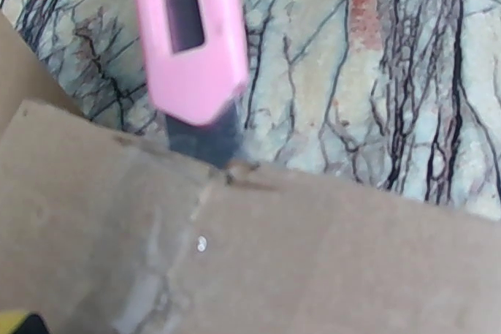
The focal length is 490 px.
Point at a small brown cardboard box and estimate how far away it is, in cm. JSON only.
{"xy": [261, 331], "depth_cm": 8.0}
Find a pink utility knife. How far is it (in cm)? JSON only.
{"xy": [190, 11], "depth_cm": 11.6}
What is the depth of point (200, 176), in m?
0.100
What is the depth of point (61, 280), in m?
0.096
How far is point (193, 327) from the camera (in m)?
0.084
